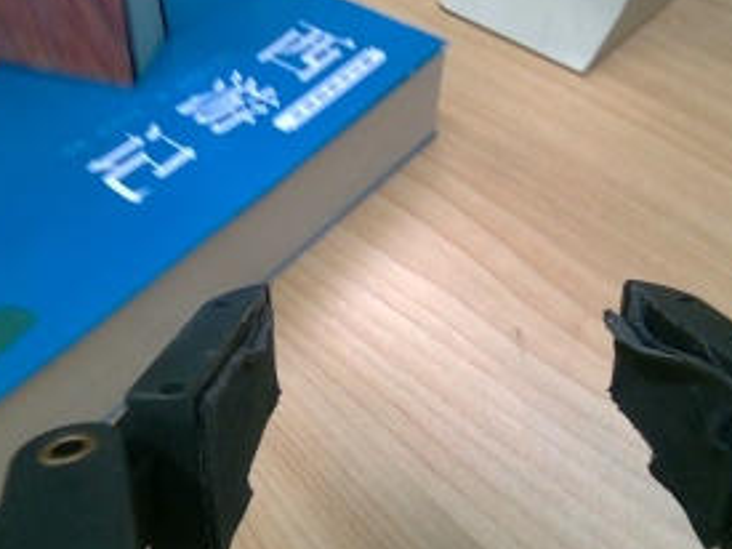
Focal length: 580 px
(1) The blue book @ [86, 161] — depth? [centimetres]
Solution: 16.2 cm
(2) depth of the spot at [453, 353]
[centimetres]
Solution: 16.5 cm
(3) Estimate how far the blue book @ [86, 161] lies from the spot at [190, 433] in the physical scene. [centimetres]
Solution: 12.2 cm
(4) Give me the range from the camera to the spot at [278, 105]. [centimetres]
Solution: 17.4 cm
(5) The spot at [696, 529] and the spot at [315, 161]: which of them is farther from the lens?
Solution: The spot at [315, 161]
(6) I'd like to know which is nearer the camera: the spot at [190, 433] or the spot at [267, 134].
Solution: The spot at [190, 433]
(7) please estimate depth for the spot at [674, 403]
[centimetres]
Solution: 7.7 cm
(8) Please give distance of the spot at [674, 403] from the spot at [696, 529]. [centimetres]
Solution: 1.6 cm
